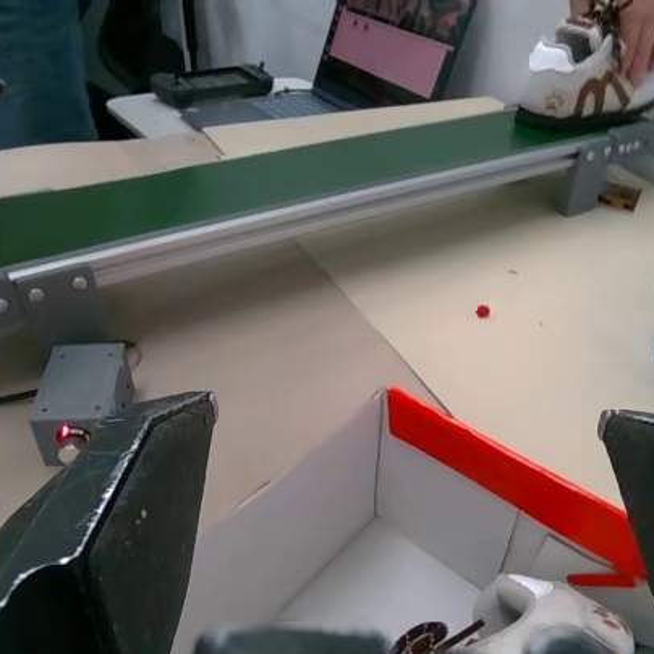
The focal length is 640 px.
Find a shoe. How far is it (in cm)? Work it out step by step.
Position in the image: (577, 89)
Edges: (556, 37), (607, 125)
Span in the image = sqrt((607 - 556)^2 + (125 - 37)^2) = 102 px
Real span ≈ 9.1 cm
Distance from the camera = focal length * real span / span in the image = 640 * 9.1 / 102 = 57.1 cm
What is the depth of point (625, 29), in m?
0.540
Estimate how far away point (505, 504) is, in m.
0.246
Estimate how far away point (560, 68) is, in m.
0.543
